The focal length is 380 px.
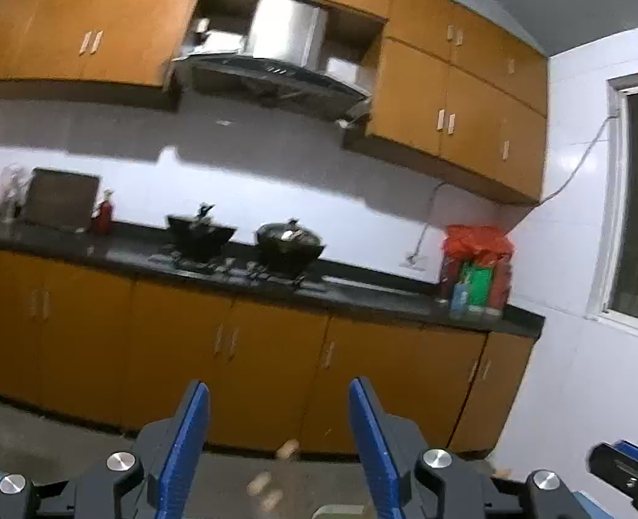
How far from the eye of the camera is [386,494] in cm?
7.8

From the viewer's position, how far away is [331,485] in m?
1.403

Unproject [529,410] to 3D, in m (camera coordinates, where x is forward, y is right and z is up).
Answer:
(1.682, 1.144, -0.766)

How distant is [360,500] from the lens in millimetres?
1333

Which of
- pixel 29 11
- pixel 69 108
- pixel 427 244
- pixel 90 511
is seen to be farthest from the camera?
pixel 427 244

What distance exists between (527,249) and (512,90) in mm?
922

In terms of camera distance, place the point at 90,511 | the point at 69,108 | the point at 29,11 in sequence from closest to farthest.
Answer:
the point at 90,511 < the point at 29,11 < the point at 69,108

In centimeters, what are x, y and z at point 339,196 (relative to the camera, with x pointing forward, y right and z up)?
(203.1, 11.2, 34.2)

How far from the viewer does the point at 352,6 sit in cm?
156.4

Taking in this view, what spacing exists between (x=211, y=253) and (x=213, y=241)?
0.201 ft

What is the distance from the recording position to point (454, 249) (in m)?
2.079

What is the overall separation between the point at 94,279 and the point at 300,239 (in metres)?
0.847

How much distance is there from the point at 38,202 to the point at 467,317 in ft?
7.345

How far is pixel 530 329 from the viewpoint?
1802 millimetres

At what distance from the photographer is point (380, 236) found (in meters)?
2.110

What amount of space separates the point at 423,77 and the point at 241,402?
1.719 m

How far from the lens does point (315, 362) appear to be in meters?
1.485

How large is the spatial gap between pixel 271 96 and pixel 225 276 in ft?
3.013

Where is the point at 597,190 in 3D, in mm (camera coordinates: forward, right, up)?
(1534, 1427, 379)

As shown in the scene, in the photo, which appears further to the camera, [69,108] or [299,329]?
[69,108]

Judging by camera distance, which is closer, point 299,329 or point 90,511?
point 90,511

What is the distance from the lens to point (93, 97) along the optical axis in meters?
1.560
